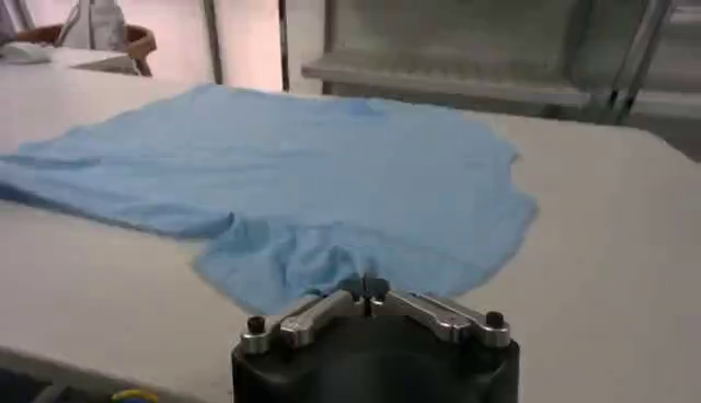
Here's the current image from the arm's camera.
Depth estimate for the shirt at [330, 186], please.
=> Around 39.2 cm.
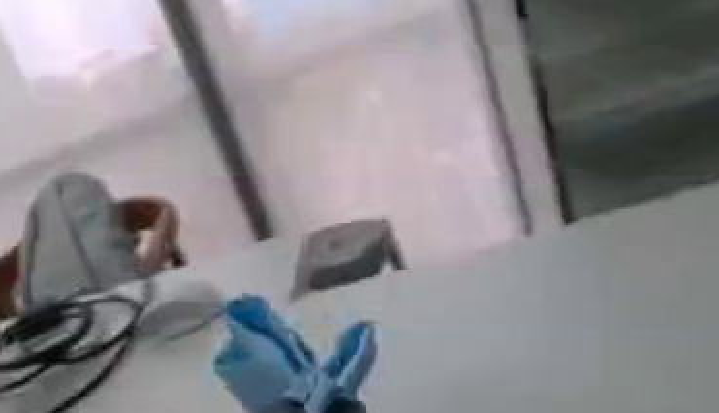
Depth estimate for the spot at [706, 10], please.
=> Around 145.3 cm.
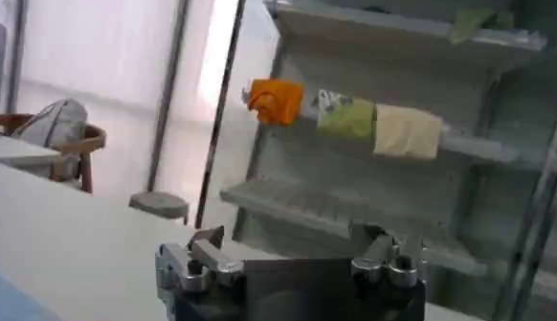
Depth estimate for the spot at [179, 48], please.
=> Around 186.4 cm.
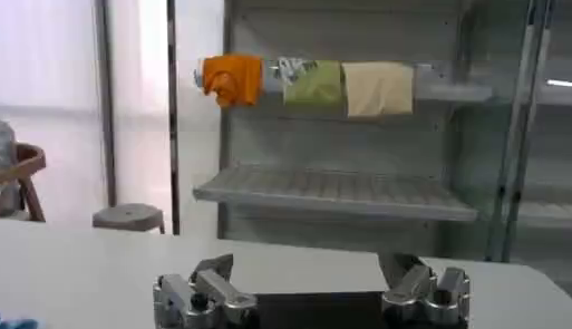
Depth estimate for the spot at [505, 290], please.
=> Around 50.9 cm.
